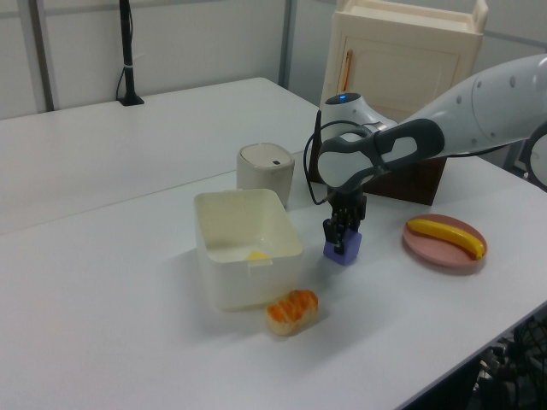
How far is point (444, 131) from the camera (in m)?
0.746
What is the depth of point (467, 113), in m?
0.718
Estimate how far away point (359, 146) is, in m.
0.843
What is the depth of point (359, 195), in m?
1.074
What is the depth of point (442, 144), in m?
0.753
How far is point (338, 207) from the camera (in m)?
1.083
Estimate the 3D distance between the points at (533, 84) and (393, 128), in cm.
21.0
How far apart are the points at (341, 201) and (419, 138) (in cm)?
33.2
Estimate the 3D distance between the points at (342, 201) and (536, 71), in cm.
48.9
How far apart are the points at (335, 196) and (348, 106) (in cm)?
20.1
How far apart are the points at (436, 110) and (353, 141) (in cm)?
16.6
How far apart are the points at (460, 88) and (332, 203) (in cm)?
41.2
